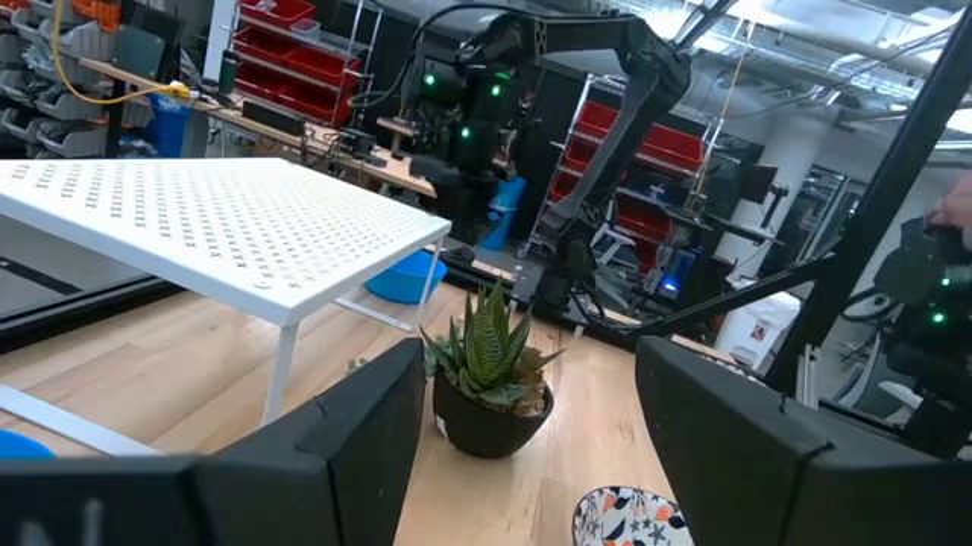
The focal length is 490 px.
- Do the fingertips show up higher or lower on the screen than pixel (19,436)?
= higher
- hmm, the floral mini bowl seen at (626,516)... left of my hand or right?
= right
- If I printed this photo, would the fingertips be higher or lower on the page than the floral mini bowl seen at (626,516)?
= higher
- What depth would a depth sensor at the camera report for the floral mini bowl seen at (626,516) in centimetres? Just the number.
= 32
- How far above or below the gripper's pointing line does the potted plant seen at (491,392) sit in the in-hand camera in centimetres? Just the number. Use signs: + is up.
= -15
